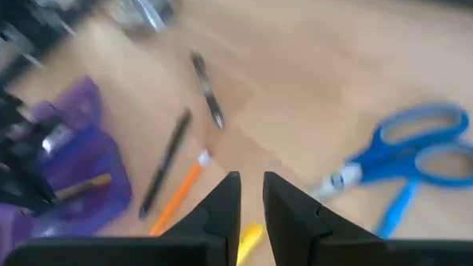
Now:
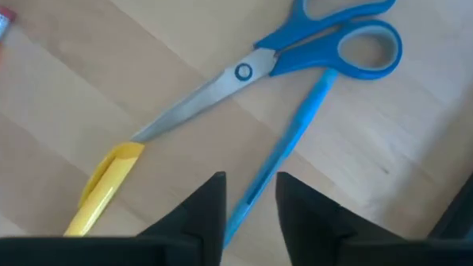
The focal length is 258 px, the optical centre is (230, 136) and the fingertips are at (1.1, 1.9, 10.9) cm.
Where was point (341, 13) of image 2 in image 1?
[417, 137]
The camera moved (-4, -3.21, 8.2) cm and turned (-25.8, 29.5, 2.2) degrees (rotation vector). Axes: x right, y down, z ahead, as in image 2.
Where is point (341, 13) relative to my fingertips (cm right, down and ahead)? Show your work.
Match in image 1: (417, 137)
Lens distortion: small
Without the rotation = (417, 137) rotated by (25.8, -29.5, -2.2) degrees = (264, 18)
Shift in x = 264 - 341 = -77 px
Pixels from centre = 264 - 230 = 34 px
Depth = (focal length × move right - pixels from centre × move ahead) / shift = (258 × (-4) - 34 × 8.2) / (-77) = (-1032 - 278.8) / (-77) = -1310.8 / (-77) = 17.0 cm
Right of the camera = (x - centre x) × depth / focal length = (341 - 230) × 17.0 / 258 = 7.3 cm
Down from the camera = (y - centre y) × depth / focal length = (13 - 136) × 17.0 / 258 = -8.1 cm
Offset = (right, down, depth) - fingertips = (7.3, -8.1, 17.0) - (1.1, 1.9, 10.9) = (6.2, -10.0, 6.1) cm
Between the fingers? no
